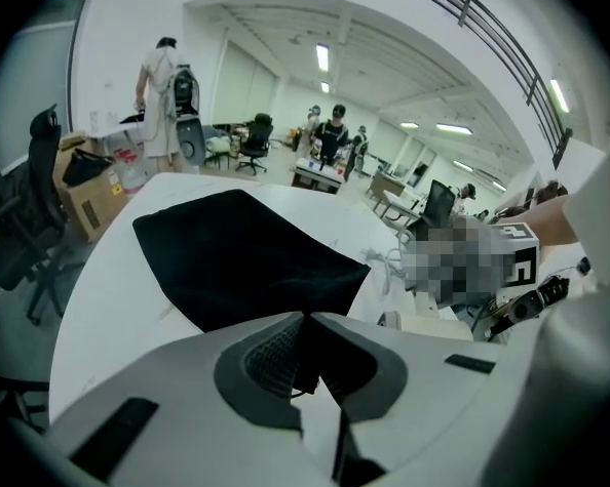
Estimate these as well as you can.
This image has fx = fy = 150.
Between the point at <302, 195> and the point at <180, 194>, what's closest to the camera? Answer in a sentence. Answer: Of the point at <302, 195> and the point at <180, 194>, the one in front from the camera's view is the point at <180, 194>.
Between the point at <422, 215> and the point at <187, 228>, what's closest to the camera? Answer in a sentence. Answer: Of the point at <422, 215> and the point at <187, 228>, the one in front from the camera's view is the point at <187, 228>.
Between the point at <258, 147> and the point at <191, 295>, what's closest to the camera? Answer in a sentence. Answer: Of the point at <258, 147> and the point at <191, 295>, the one in front from the camera's view is the point at <191, 295>.
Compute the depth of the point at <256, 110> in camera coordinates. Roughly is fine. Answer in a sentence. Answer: Measured from the camera, the point at <256, 110> is 3666 millimeters away.
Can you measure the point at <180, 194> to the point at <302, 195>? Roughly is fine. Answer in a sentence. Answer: The direct distance between the point at <180, 194> and the point at <302, 195> works out to 323 millimeters.
